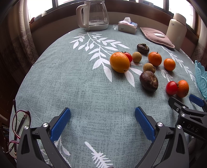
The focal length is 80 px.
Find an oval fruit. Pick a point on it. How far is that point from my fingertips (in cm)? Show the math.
Where the fingertips would meet: pixel (102, 106), depth ≈ 13.1 cm
Oval fruit: pixel (119, 62), depth ≈ 13.9 cm
Forward = object depth − fingertip depth = 13.9 − 13.1 = 0.8 cm
Right of the fingertips ≈ 3.1 cm
Down from the fingertips ≈ -7.7 cm
Straight-line distance = √(forward² + right² + down²) = √(0.8² + 3.1² + (-7.7)²) = 8.3 cm
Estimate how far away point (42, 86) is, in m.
0.134
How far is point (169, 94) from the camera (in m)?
0.120
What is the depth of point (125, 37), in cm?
26.9
